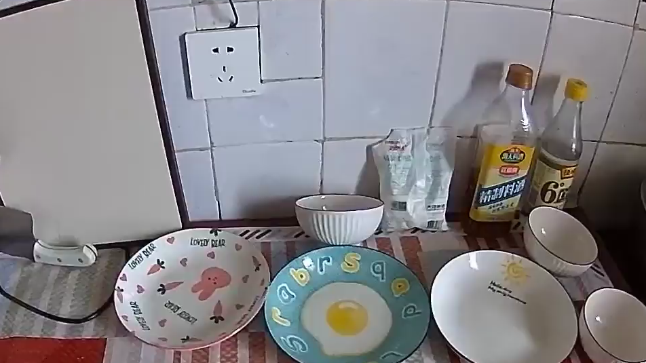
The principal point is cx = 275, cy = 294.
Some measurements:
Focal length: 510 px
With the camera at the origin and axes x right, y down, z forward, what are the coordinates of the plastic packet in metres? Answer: (0.190, -0.138, 0.674)
